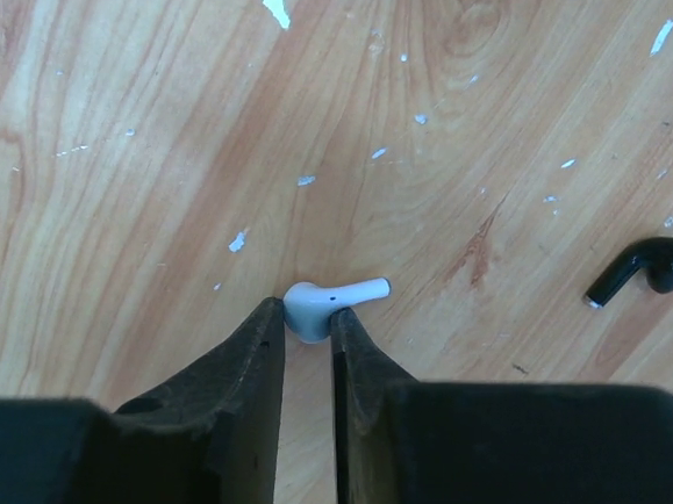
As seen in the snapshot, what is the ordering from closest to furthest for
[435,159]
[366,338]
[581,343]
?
[366,338] < [435,159] < [581,343]

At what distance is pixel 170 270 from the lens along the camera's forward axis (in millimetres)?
144

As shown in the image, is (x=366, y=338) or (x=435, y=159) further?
(x=435, y=159)

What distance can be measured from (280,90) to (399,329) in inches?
3.17

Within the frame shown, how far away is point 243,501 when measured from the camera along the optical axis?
9.2 centimetres

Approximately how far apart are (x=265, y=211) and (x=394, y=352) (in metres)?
0.063

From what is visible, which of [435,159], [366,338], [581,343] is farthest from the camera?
[581,343]

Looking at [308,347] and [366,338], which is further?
[308,347]

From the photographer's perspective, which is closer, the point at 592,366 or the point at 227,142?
the point at 227,142

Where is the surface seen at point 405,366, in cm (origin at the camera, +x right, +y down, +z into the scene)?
(2.3, 3.8, 16.5)

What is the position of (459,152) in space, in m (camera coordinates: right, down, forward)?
(0.034, -0.027, 0.138)

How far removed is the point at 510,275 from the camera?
6.11 inches

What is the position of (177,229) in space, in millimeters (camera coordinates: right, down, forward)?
(-45, -6, 139)

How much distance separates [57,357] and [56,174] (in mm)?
58

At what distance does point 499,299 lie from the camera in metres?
0.158

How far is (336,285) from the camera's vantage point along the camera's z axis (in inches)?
5.94

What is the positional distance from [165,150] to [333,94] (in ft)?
0.152

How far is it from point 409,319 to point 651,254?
7.4 cm

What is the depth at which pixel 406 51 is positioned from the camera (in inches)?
5.00

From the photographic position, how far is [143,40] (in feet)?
0.394

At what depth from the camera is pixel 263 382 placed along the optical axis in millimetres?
117

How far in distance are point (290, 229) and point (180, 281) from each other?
3.6 cm

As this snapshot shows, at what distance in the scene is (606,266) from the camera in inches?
6.18
